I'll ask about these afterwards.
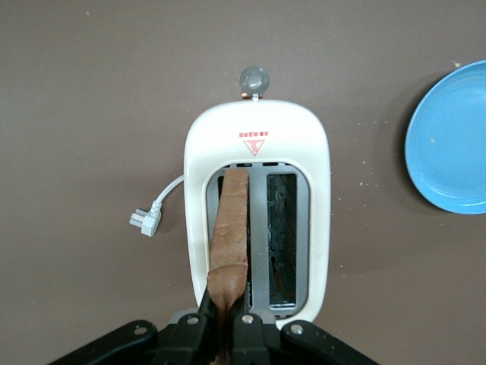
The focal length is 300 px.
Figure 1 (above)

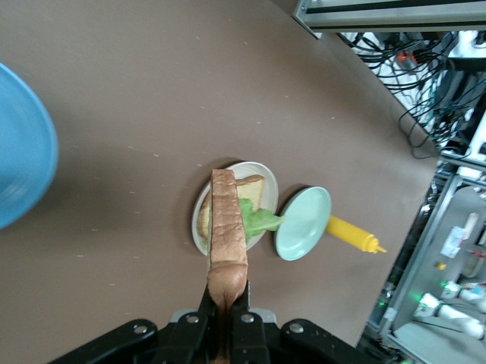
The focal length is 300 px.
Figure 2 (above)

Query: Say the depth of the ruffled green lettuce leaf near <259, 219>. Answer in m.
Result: That's 0.575 meters.
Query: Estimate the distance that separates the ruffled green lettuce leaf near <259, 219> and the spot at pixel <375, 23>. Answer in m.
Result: Around 0.378 meters, point to point.
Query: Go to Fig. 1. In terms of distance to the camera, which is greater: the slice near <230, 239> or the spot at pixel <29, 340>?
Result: Probably the spot at pixel <29, 340>.
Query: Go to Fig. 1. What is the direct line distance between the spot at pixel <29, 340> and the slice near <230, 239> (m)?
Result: Straight line: 0.501 meters.
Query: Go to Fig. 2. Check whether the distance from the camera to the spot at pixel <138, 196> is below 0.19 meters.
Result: No.
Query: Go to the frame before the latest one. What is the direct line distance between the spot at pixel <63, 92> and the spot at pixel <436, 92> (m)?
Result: About 0.483 meters apart.
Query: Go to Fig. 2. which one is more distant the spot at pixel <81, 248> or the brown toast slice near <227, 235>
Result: It's the spot at pixel <81, 248>.
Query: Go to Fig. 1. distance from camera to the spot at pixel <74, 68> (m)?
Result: Somewhere near 0.378 meters.
